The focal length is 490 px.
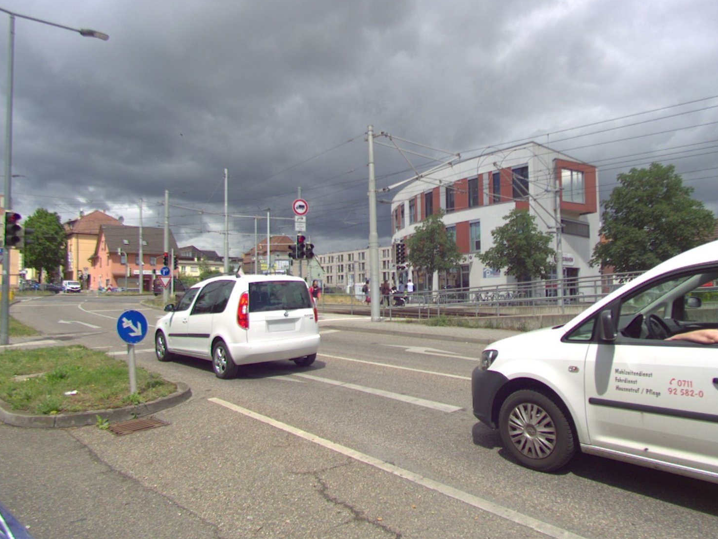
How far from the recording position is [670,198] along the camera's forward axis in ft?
93.8

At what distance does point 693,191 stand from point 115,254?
7600 cm

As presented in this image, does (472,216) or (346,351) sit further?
(472,216)

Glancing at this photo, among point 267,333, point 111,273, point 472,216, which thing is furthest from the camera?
point 111,273

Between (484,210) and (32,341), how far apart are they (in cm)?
3592

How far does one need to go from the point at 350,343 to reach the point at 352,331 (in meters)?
1.55

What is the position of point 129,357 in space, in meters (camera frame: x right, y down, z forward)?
(-5.23, 1.96, 11.55)

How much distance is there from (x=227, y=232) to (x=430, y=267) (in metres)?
18.1

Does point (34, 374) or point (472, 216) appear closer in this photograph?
point (34, 374)

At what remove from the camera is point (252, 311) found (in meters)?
7.62

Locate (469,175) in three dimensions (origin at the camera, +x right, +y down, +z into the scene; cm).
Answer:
(1025, -842, 4464)

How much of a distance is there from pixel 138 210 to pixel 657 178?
5147 centimetres

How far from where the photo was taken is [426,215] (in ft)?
167

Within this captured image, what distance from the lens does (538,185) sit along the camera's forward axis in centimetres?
4034

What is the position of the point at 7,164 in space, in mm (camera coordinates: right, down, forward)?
(-8687, -2526, 12656)

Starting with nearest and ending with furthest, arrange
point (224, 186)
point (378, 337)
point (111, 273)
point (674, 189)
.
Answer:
1. point (378, 337)
2. point (674, 189)
3. point (224, 186)
4. point (111, 273)

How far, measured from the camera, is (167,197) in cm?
3198

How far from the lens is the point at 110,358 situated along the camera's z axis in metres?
10.8

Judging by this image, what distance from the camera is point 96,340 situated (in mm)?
15556

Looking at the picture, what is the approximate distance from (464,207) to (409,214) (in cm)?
1054

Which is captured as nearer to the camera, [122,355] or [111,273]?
[122,355]

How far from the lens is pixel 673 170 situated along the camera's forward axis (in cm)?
2797

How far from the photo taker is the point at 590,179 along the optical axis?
142ft
